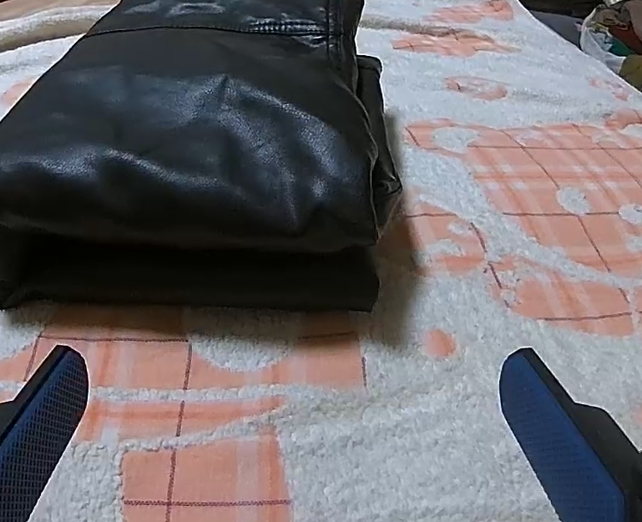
### How far do you reckon the point at [369, 167] is from the point at [212, 508]? Use m.
0.147 m

### Give the 3D distance separating the point at [12, 171] and the point at [610, 448]. Use m.
0.232 m

### Tell me whether the point at [189, 174] is closer to the camera than the point at [89, 313].
yes

### does the point at [212, 508] sit further than 0.11 m away from the lens
yes

### Which sits further from the lens, the point at [610, 448] or the point at [12, 171]?
the point at [12, 171]

### Distance, the point at [89, 313] to the point at [189, 174]? Use m.
0.096 m

### I need to know if the point at [242, 79] is closer than 0.3 m to the camera.
yes

### What's the distance to the point at [369, 167] from the camera position? Use m.
0.205 m

